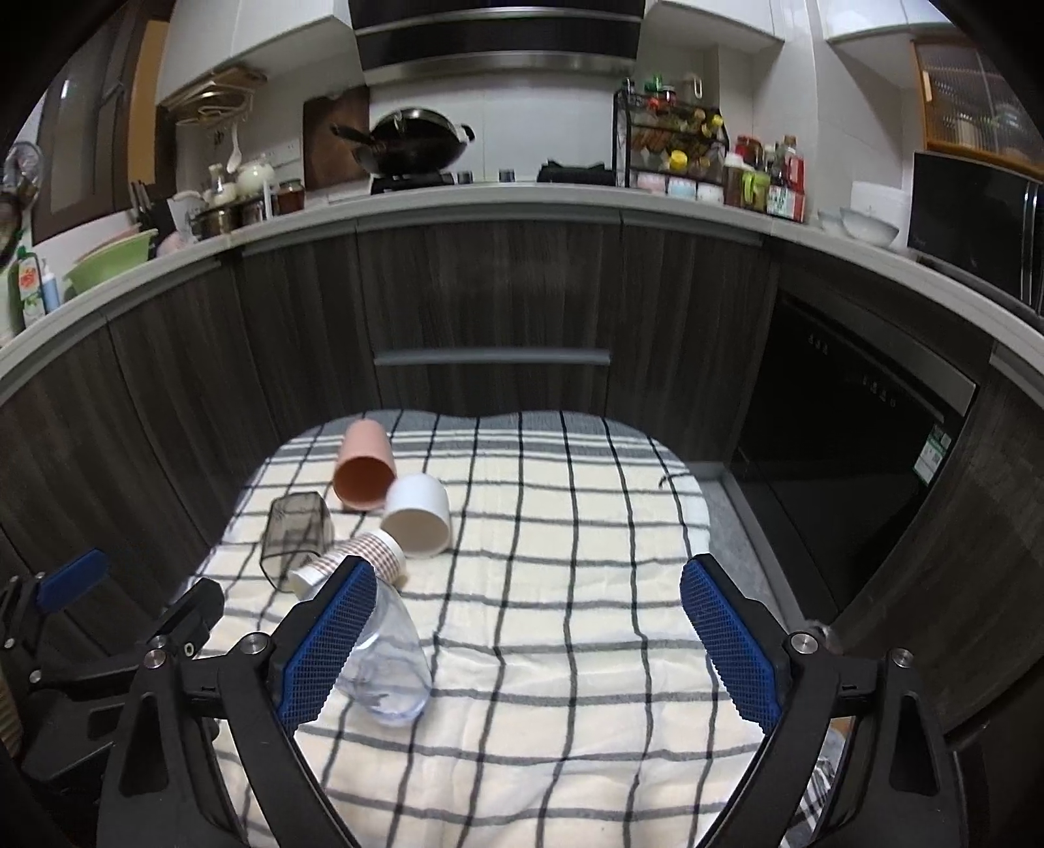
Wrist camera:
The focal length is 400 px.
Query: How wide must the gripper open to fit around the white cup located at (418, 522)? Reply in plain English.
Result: The white cup located at (418, 522) measures 0.062 m across.
